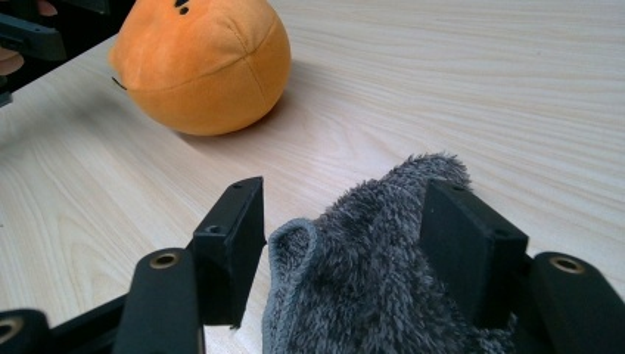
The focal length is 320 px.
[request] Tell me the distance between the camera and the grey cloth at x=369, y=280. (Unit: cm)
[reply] 12.0 centimeters from the camera.
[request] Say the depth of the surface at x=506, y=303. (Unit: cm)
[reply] Roughly 6.9 centimeters from the viewpoint.
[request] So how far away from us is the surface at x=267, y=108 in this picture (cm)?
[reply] Somewhere near 24.0 centimeters.
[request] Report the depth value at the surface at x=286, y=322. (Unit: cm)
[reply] Approximately 11.2 centimeters.
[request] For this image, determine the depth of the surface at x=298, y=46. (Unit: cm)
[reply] 34.5 centimeters, roughly.
